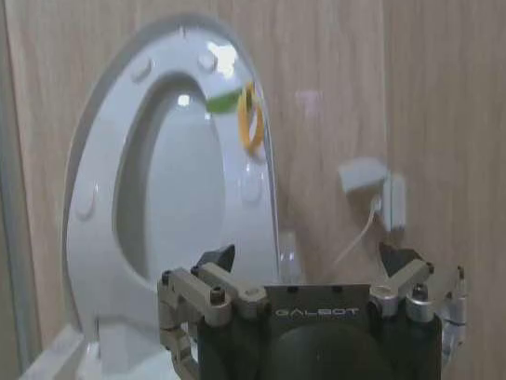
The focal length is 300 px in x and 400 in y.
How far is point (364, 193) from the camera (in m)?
0.853
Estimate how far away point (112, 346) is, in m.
0.534
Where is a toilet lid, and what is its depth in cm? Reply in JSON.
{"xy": [166, 188], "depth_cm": 58.0}
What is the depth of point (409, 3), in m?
0.642
